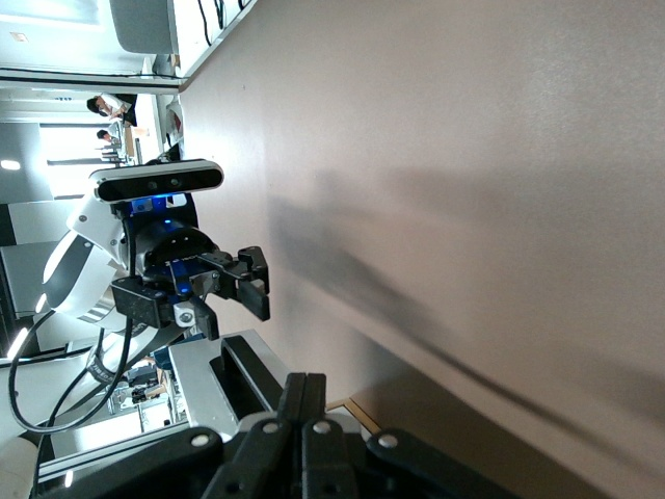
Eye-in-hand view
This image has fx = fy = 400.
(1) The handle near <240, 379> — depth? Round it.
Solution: 27 centimeters.
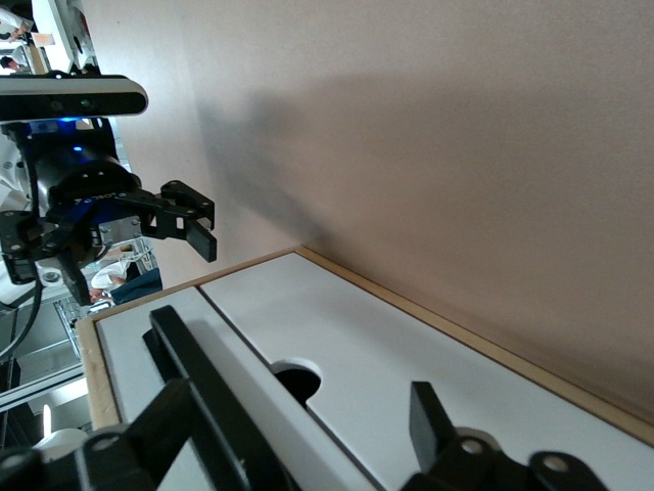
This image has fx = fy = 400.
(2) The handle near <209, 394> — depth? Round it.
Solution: 17 centimeters.
